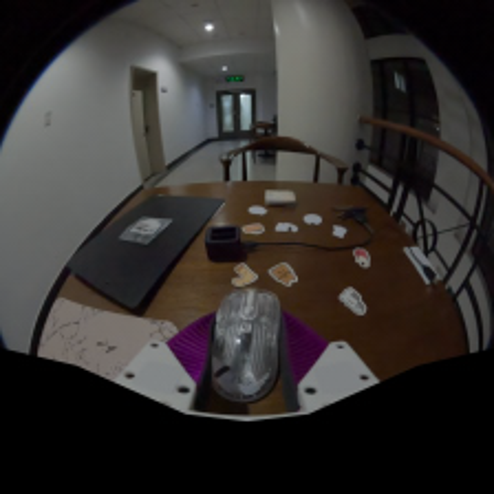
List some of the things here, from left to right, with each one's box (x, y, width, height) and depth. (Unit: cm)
- sticker: [119, 216, 53, 29]; 32.5 cm
- black charging dock: [205, 225, 40, 37]; 26.7 cm
- wooden chair: [221, 137, 127, 46]; 104.8 cm
- sticker: [232, 262, 26, 25]; 25.6 cm
- sticker: [243, 223, 22, 11]; 34.8 cm
- sticker: [249, 205, 18, 11]; 40.2 cm
- white box: [265, 190, 31, 15]; 41.6 cm
- sticker: [269, 262, 29, 25]; 25.8 cm
- sticker: [304, 214, 18, 11]; 37.1 cm
- sticker: [333, 225, 15, 13]; 33.5 cm
- sticker: [340, 287, 26, 28]; 22.1 cm
- sticker: [353, 247, 17, 22]; 28.0 cm

